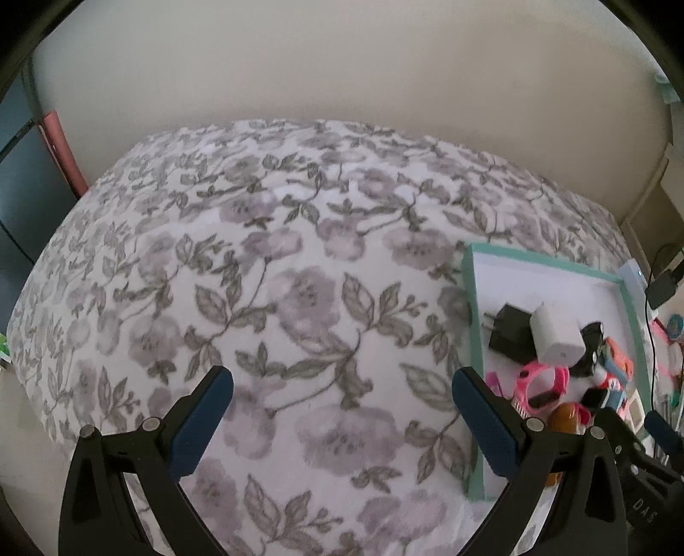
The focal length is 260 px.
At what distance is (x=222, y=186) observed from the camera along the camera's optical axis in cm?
33.1

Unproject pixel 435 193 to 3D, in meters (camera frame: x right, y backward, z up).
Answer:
(0.120, -0.303, 0.128)

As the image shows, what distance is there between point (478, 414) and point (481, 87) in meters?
0.520

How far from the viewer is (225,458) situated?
164 millimetres

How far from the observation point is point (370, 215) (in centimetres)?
28.9

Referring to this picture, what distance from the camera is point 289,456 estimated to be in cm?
16.8

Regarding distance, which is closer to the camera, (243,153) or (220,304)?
(220,304)

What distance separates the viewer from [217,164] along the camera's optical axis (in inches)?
14.43

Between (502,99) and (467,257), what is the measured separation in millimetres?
375

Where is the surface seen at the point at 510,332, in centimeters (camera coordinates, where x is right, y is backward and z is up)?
(14.2, -18.7, -3.2)

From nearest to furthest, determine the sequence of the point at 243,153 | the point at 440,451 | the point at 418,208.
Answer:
1. the point at 440,451
2. the point at 418,208
3. the point at 243,153

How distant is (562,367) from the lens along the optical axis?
148 millimetres

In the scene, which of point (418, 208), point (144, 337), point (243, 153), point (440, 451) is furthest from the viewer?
point (243, 153)

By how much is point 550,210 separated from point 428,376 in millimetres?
358

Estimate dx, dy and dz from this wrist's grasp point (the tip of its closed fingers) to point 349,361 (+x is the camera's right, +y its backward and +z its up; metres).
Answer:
(0.007, -0.078, -0.019)

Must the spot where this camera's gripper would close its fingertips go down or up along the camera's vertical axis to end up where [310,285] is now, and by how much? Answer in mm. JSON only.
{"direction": "up", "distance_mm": 43}

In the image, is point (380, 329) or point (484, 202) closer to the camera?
point (380, 329)

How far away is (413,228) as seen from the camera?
11.00 inches

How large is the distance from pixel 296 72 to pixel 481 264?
49.2 centimetres

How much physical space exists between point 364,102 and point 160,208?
0.411m

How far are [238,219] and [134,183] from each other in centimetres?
33.2

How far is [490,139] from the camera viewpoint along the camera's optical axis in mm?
390

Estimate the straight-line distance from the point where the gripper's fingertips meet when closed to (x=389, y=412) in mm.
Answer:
87

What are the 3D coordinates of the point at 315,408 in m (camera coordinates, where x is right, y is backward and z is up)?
(-0.020, -0.188, -0.088)

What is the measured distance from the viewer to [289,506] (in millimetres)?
147

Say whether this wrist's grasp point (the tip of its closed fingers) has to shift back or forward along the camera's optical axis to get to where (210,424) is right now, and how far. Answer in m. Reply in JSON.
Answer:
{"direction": "back", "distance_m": 0.049}

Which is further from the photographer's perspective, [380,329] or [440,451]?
[380,329]
